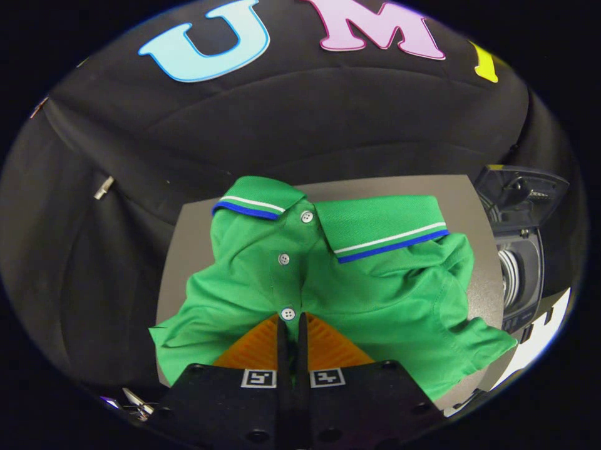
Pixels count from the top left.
Point (x=303, y=370) sits 7.0 cm from the camera.
The distance from the camera to point (x=187, y=186) is 77.4 cm.
Point (x=406, y=98) sits 45.7 cm from the camera.
The range from the camera to point (x=191, y=145) is 58.5 cm.
Point (x=213, y=122) is at a depth of 51.9 cm.
A straight line from point (x=254, y=157) to point (x=187, y=186) would be 34.0 cm long.
The depth of point (x=404, y=349) is 10.1 cm.
